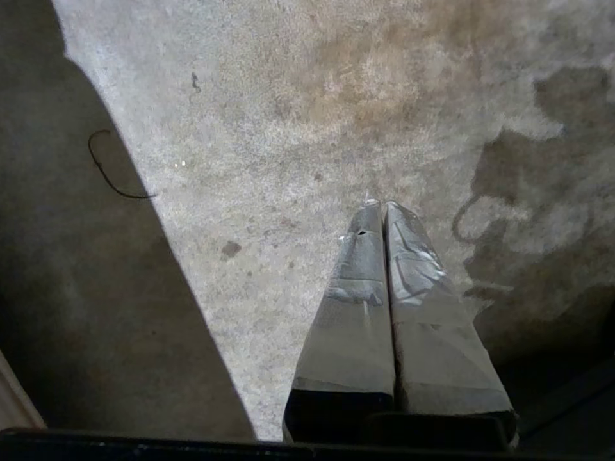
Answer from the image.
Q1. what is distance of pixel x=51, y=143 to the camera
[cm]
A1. The camera is 50.4 centimeters from pixel x=51, y=143.

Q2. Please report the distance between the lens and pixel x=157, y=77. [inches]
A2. 18.4 inches from the camera.

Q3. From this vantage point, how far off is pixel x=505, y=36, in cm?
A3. The depth is 40.5 centimeters.

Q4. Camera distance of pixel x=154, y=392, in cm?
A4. Pixel x=154, y=392 sits about 58.8 centimeters away.

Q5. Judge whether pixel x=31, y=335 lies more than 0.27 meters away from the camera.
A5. yes

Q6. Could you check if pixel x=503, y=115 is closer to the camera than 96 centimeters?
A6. yes

